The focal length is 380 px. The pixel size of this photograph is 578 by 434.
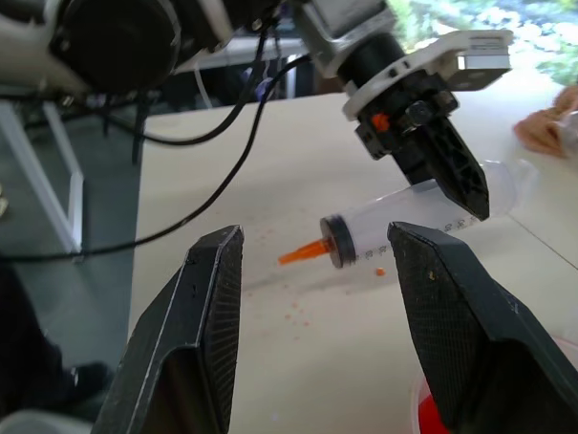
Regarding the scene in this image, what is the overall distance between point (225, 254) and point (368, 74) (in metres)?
0.188

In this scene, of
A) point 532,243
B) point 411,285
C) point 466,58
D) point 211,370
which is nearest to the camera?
point 211,370

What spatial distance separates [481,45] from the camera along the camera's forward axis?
0.707ft

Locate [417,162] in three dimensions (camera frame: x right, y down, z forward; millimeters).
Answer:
(83, -35, 245)

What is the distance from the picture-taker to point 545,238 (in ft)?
1.187

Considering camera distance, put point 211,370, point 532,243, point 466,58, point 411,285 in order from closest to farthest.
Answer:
1. point 211,370
2. point 411,285
3. point 466,58
4. point 532,243

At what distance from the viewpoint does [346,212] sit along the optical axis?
0.270m

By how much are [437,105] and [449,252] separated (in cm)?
16.7

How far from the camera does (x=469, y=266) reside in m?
0.072

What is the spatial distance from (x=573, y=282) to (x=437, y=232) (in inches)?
12.00

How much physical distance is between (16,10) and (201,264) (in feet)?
0.731

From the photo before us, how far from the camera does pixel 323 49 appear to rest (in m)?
0.235

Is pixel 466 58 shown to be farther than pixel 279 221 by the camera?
No

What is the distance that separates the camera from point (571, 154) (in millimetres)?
469

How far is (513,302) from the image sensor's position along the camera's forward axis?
6.5 cm

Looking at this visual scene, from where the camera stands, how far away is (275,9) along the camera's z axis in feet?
0.753

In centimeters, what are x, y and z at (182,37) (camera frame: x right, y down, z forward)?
(-6.2, -10.4, 21.7)

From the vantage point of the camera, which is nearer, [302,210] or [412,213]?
[412,213]

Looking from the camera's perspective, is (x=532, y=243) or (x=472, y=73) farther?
(x=532, y=243)

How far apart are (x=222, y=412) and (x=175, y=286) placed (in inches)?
0.95

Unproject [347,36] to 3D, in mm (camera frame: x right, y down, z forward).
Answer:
(35, -108, 227)

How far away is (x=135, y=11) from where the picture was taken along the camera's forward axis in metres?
0.191

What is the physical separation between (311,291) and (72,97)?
22.0 cm
